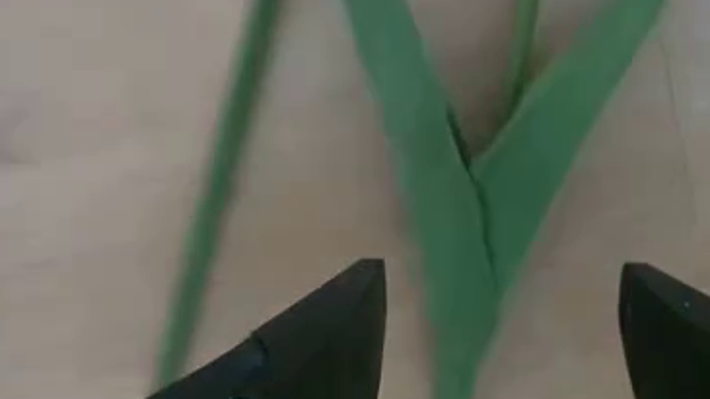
Depth-wise, of the point at x=142, y=230 and the point at x=644, y=314, the nearer is the point at x=644, y=314.
The z-distance from the camera to the point at x=522, y=329 is 136 mm.
The point at x=364, y=207 lies at roughly 134 mm from the camera.
The point at x=432, y=69 has a depth from the camera of 127 mm.
The photo places the point at x=360, y=382 at a depth of 87 mm.
Straight-line distance, the point at x=142, y=230 to the point at x=644, y=314: 102 mm.
The point at x=364, y=207 and the point at x=432, y=69 sit about 32 mm from each other.
Measured from the camera, the point at x=316, y=162 is 133 mm away.
